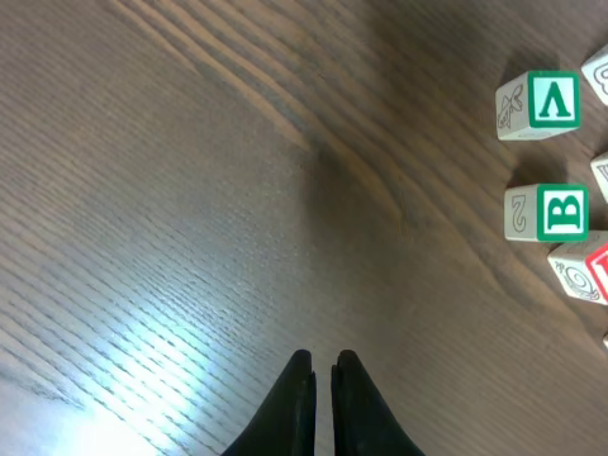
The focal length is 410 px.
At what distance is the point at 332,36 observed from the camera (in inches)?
9.05

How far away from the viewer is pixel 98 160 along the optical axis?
0.722 ft

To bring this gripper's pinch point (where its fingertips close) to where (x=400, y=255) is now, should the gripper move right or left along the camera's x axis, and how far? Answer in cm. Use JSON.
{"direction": "right", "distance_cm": 5.3}

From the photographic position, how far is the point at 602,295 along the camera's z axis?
214 millimetres

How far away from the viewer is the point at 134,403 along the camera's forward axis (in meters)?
0.223

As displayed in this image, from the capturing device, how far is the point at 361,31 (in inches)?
9.11

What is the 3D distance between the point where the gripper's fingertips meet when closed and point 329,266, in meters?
0.137

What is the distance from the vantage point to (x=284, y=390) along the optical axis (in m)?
0.073

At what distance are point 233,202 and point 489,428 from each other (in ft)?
0.661

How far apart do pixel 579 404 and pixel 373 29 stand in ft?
0.847

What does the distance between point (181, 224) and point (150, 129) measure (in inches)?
2.10

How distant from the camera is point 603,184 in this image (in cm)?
24.0

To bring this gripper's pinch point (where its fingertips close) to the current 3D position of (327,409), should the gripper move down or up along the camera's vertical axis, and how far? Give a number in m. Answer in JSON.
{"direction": "down", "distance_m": 0.069}

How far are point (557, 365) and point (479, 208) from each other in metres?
0.109

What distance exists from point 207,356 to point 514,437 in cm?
19.0

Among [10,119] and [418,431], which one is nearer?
[10,119]

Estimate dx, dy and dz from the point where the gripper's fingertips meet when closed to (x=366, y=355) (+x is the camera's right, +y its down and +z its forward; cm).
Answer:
(3.3, 3.9, 13.8)

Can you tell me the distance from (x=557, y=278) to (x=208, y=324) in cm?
20.8

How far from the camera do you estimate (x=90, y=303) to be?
22.1 cm

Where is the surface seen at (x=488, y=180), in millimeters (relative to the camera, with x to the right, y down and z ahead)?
(109, -28, 239)

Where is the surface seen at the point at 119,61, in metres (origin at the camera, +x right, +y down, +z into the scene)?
(-0.098, -0.088, 0.220)

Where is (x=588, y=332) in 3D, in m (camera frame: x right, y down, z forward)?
(0.176, 0.065, 0.245)

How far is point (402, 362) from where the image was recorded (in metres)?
0.235

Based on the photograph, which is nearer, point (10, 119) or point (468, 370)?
point (10, 119)
